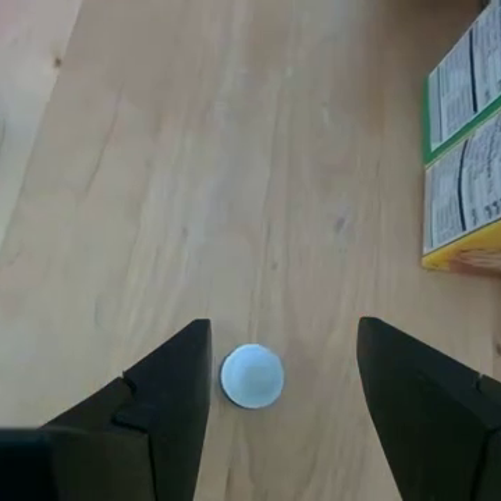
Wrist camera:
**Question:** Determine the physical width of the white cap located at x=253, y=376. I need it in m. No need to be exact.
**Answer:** 0.02 m

